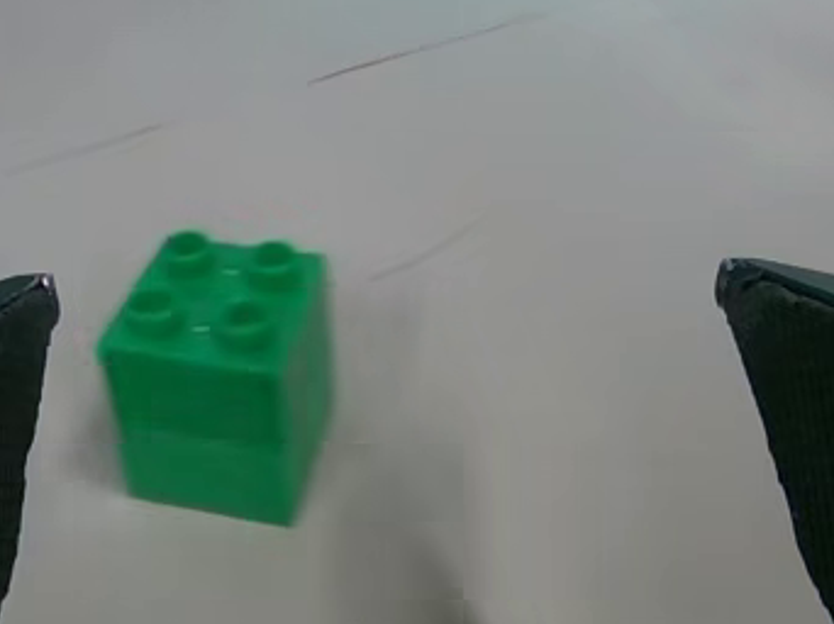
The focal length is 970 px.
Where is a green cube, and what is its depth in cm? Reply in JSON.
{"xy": [215, 371], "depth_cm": 15.2}
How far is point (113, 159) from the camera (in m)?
0.274
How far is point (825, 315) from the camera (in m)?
0.083
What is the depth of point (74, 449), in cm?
18.4
